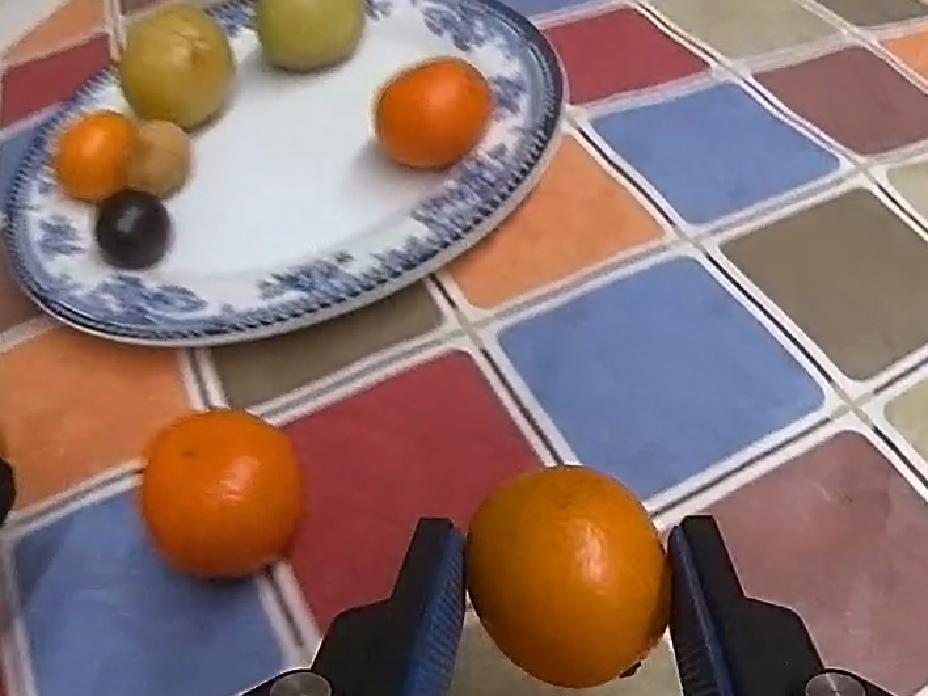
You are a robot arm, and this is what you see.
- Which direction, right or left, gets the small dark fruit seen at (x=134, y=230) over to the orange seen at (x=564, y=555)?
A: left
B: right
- B: right
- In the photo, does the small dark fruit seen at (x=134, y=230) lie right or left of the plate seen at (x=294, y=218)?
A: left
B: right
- A: left
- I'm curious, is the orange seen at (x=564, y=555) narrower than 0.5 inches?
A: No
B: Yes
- A: No
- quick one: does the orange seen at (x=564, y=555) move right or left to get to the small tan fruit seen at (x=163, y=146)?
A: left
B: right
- A: left
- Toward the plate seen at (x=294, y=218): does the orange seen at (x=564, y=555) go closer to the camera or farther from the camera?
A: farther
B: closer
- A: farther
